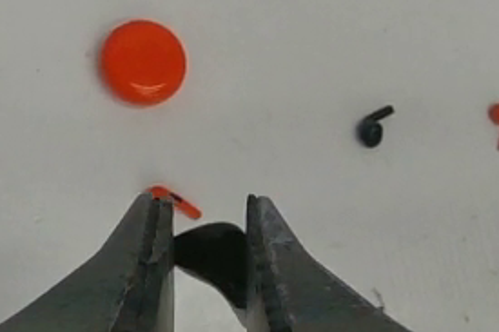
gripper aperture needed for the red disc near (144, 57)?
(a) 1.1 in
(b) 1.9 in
b
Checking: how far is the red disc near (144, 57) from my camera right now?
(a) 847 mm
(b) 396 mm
b
